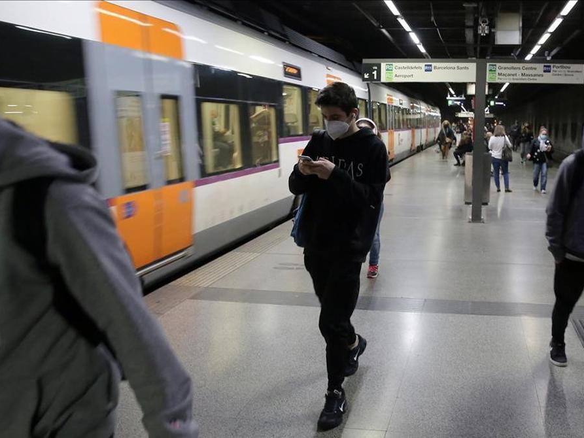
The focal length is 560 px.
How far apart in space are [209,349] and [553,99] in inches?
1495

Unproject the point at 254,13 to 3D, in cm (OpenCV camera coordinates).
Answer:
(-54, -303, 824)

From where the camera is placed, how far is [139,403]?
48.2 inches

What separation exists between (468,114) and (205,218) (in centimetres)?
3169

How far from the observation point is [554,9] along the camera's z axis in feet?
47.1

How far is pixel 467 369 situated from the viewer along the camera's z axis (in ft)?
12.2

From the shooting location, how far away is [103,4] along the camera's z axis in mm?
4622

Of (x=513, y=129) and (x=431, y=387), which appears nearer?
(x=431, y=387)

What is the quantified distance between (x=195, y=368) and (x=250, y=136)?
419cm

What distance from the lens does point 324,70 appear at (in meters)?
11.0

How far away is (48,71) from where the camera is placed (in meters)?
4.06

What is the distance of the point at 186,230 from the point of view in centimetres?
589

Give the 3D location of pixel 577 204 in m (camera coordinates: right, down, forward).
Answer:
(1.71, -0.09, 3.22)

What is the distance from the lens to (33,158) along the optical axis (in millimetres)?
1136

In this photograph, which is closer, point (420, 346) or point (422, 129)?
point (420, 346)

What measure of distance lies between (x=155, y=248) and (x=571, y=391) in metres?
3.67

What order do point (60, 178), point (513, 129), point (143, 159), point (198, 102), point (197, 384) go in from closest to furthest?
point (60, 178), point (197, 384), point (143, 159), point (198, 102), point (513, 129)

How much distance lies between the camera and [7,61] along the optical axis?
12.2ft

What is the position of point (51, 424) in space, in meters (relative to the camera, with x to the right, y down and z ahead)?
(-0.51, 0.44, 1.23)

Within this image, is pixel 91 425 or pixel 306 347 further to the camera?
pixel 306 347

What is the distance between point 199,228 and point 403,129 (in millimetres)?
17933

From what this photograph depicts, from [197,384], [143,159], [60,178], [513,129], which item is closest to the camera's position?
[60,178]

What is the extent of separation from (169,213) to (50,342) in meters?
4.39
